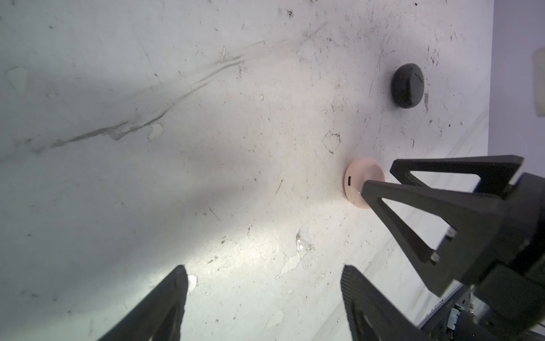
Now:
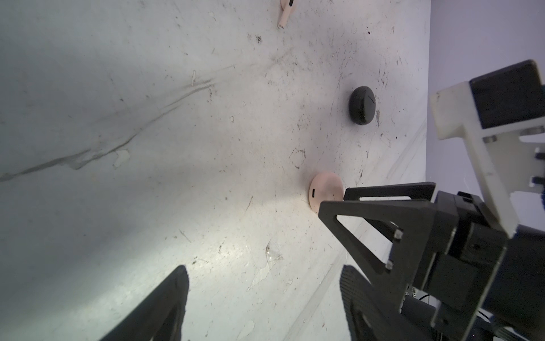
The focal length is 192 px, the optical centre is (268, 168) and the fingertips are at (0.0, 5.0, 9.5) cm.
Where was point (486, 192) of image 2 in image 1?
out of view
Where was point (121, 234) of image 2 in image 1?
[154, 205]
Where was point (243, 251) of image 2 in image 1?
[272, 237]
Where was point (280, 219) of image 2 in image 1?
[312, 207]
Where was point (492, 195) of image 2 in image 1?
out of view
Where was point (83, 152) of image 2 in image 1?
[121, 124]
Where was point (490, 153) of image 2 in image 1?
out of view
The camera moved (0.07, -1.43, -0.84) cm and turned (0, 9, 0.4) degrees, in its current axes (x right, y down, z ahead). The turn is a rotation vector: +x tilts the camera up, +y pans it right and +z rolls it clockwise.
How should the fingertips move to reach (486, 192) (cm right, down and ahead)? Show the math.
Match in image 1: out of view, so can't triangulate
Depth ≈ 11.9 cm
Right of the camera = (x - centre x) * depth / focal length = (486 - 268) * 11.9 / 192 = 13.5 cm
Down from the camera = (y - centre y) * depth / focal length = (192 - 168) * 11.9 / 192 = 1.5 cm
From the fingertips = (right, down, depth) - fingertips = (13.5, 1.5, 11.9) - (0.0, 5.0, 9.5) = (13.5, -3.5, 2.4) cm
Between the fingers? no
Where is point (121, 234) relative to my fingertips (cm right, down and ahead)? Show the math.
Match in image 1: (154, 205)
Lens distortion: small, but non-square pixels can throw off triangulation
Depth ≈ 11.0 cm
Right of the camera ≈ -8.4 cm
Down from the camera ≈ 3.5 cm
From the fingertips = (right, down, depth) - fingertips = (-8.4, 3.5, 11.0) - (0.0, 5.0, 9.5) = (-8.4, -1.5, 1.5) cm
Between the fingers? no
